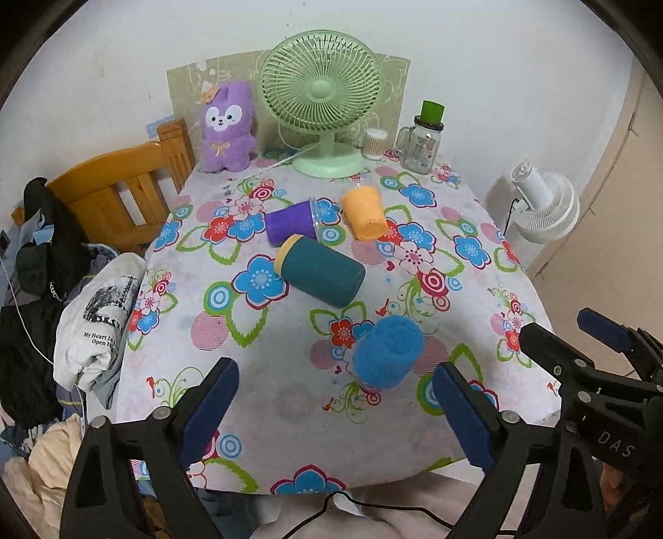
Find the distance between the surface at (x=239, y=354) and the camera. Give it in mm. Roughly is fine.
Estimated at 295 mm.
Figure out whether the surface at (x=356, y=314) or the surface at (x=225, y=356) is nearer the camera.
The surface at (x=225, y=356) is closest.
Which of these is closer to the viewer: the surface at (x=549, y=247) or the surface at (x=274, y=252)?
The surface at (x=274, y=252).
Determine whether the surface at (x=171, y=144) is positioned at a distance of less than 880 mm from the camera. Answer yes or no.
yes
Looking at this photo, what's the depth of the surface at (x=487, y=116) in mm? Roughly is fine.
Somewhere near 546 mm.
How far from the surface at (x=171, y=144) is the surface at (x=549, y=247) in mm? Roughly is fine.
My estimate is 1699 mm.
